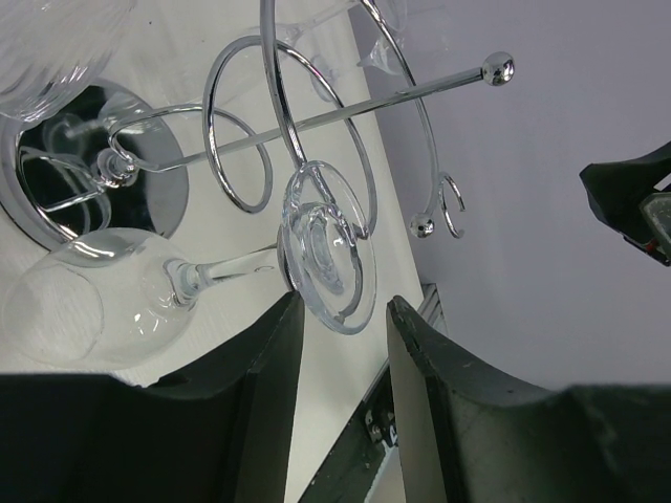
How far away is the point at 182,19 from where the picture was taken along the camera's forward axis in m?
0.411

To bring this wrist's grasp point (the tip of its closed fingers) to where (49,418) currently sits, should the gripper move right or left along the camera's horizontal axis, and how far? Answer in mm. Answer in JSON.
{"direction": "left", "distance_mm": 24}

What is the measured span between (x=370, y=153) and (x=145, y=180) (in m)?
0.462

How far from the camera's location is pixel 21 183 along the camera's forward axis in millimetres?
271

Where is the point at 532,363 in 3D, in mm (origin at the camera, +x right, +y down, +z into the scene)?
(419, 243, 892)

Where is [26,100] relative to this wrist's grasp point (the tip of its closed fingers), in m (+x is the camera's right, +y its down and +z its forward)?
(-0.203, -0.117, 0.111)

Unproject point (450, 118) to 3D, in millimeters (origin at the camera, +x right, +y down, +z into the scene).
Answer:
(206, -251, 769)

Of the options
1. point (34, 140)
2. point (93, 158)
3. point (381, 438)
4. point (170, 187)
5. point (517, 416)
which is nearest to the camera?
point (517, 416)

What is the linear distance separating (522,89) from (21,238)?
0.729 m

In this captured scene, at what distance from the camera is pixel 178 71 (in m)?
0.401

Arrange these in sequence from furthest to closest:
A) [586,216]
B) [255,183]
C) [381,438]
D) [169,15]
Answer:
[586,216] > [381,438] > [255,183] > [169,15]

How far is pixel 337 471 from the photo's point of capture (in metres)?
0.550

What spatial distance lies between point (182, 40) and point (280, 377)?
1.380 ft

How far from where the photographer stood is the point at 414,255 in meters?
0.917

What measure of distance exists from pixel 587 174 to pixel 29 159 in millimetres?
428

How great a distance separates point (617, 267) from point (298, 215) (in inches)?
30.44

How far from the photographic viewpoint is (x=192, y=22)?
42.1 centimetres

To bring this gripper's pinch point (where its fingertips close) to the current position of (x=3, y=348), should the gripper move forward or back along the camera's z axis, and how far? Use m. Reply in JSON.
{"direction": "forward", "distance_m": 0.114}

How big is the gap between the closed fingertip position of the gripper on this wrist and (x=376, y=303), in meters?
0.557

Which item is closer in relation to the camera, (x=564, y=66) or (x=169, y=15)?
(x=169, y=15)

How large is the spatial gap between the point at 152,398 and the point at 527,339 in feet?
3.109

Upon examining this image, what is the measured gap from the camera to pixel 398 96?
20.0 centimetres

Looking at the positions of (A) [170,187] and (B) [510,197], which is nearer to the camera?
(A) [170,187]

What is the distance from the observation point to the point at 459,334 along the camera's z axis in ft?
3.120

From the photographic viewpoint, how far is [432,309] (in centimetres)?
90.7

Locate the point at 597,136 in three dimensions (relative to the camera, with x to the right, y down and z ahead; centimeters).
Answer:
(42.3, -19.1, 66.9)

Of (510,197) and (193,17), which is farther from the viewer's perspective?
(510,197)
